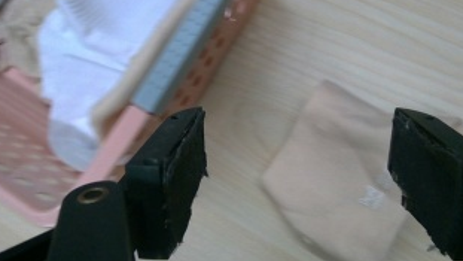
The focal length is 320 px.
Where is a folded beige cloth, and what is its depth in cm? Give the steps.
Pixel: (337, 203)
Edges: (310, 244), (380, 111)
Size in the image = √((380 - 310)² + (244 - 111)²) = 150 px
Actual size ≈ 9.8 cm
Depth = focal length · actual size / size in the image = 320 · 9.8 / 150 = 20.9 cm
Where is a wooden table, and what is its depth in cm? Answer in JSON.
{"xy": [432, 21], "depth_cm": 23.1}
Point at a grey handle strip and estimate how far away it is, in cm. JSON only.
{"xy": [185, 43], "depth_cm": 15.3}
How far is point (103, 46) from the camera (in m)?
0.226
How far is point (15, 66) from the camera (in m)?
0.234
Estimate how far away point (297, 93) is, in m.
0.229
